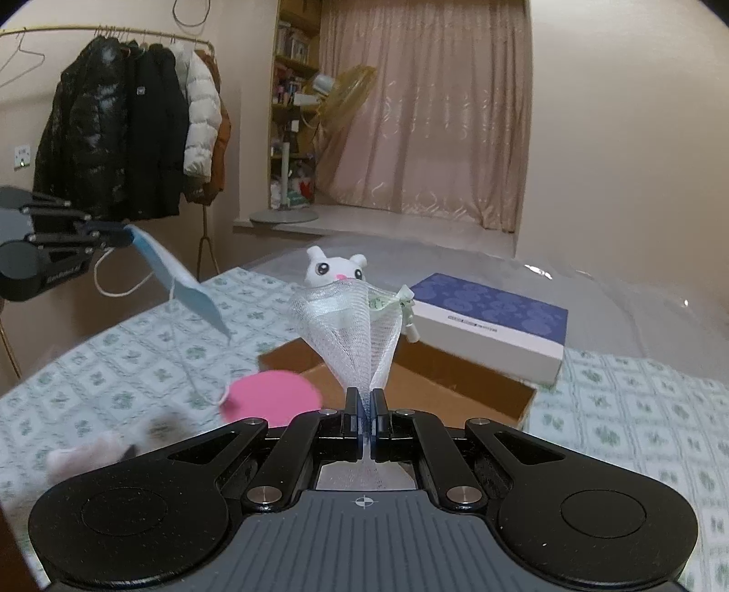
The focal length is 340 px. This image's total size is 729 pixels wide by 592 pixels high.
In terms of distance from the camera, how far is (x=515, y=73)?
58.09 inches

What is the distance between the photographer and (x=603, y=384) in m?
0.52

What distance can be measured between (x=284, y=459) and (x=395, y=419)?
1.60 inches

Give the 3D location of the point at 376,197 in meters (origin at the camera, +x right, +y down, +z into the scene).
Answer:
(0.082, -0.794, 2.218)

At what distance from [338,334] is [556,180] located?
4.409ft

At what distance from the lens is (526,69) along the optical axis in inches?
46.05

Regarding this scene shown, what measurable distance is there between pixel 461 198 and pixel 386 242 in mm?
963

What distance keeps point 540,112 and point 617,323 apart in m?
0.86

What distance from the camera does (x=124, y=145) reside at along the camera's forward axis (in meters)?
0.78

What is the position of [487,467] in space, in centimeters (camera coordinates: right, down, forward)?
(2.9, 3.6, 7.1)

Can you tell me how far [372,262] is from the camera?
1086 millimetres

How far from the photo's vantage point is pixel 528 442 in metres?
0.07

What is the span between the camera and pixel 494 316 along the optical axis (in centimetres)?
63.7

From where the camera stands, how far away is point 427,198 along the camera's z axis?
2.08 metres

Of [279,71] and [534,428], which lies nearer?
[534,428]

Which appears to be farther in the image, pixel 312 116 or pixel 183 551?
pixel 312 116

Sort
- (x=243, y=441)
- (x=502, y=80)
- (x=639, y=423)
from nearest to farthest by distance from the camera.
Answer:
1. (x=243, y=441)
2. (x=639, y=423)
3. (x=502, y=80)
